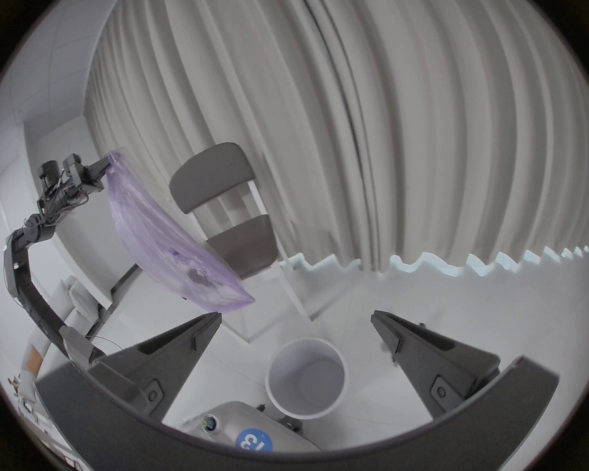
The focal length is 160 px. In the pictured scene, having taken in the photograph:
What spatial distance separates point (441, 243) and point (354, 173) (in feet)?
1.854

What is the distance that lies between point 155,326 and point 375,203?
1684mm

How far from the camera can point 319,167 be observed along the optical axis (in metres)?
0.601

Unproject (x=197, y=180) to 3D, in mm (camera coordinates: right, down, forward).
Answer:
(-430, -243, 644)

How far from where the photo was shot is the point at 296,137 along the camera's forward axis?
0.607m

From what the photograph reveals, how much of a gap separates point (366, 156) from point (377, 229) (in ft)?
0.991

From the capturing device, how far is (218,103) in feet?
1.904

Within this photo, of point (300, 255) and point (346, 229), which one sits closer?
point (346, 229)

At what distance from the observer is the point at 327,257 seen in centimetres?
102.3

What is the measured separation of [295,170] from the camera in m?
0.697

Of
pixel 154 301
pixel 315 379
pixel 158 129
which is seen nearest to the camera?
pixel 315 379

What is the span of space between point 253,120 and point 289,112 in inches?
5.65

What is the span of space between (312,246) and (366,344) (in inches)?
21.76

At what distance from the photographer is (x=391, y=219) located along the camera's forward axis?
2.075 feet

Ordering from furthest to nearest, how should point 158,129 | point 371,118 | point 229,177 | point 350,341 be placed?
1. point 158,129
2. point 229,177
3. point 350,341
4. point 371,118

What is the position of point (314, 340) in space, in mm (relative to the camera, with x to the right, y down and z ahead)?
(57, 305, 428)

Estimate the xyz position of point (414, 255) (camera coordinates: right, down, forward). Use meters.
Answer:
(0.591, 0.098, 0.696)

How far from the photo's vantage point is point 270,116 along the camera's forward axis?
0.556m

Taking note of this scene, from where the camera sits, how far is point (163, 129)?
78.2cm

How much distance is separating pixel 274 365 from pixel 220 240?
0.524 m

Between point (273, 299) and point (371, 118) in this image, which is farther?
point (273, 299)

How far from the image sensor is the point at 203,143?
73.8cm
